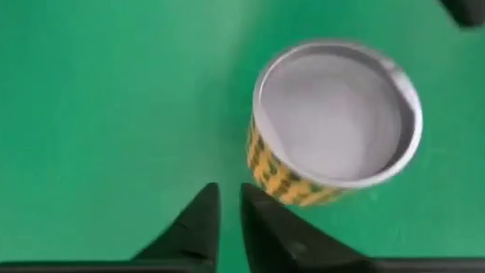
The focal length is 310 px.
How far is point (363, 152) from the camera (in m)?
0.12
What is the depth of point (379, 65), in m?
0.13
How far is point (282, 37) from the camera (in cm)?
19.7
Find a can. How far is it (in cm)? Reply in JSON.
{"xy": [335, 131], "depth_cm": 12.5}
